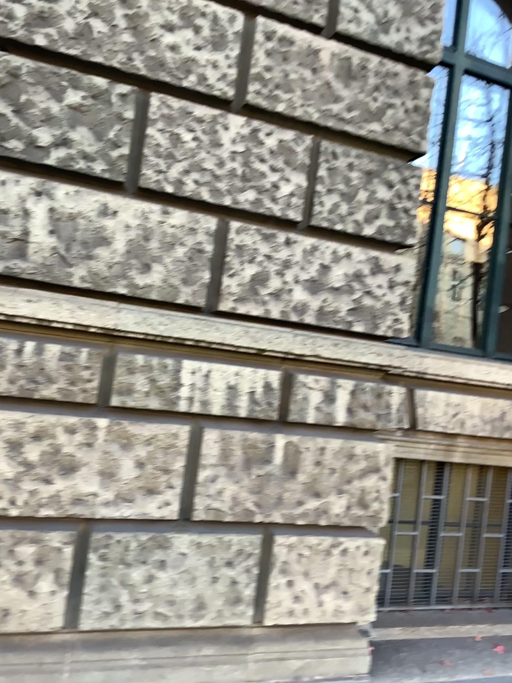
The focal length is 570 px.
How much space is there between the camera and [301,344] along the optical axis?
2885 millimetres

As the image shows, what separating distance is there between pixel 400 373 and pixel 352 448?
1.71ft

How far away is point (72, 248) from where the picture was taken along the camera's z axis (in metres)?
2.52

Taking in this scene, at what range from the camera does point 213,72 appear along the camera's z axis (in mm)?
2732

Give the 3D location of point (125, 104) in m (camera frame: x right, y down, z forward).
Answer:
(-0.60, -1.06, 2.61)

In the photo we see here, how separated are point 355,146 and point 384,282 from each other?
73 cm

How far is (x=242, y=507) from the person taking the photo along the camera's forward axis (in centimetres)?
279

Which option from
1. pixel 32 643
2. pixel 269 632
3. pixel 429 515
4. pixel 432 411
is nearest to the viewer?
pixel 32 643

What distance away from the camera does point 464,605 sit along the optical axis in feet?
12.5

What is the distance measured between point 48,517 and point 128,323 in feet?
3.04

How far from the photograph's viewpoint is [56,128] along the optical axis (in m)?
2.51

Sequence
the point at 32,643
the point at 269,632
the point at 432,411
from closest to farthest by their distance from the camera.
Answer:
the point at 32,643, the point at 269,632, the point at 432,411

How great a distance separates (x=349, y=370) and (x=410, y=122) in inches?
55.1

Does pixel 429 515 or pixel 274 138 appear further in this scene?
pixel 429 515

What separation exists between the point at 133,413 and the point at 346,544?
131 cm

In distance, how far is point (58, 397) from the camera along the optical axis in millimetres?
2520

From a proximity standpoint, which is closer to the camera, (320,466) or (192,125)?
(192,125)

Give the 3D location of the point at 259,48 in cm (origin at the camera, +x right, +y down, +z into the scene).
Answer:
(2, -141, 279)

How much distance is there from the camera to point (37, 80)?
2482 millimetres

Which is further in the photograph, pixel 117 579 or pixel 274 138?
pixel 274 138

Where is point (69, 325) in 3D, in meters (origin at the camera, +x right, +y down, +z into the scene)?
(-0.82, -0.04, 2.51)

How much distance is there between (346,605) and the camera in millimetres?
2982

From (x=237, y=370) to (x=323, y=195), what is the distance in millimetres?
1010
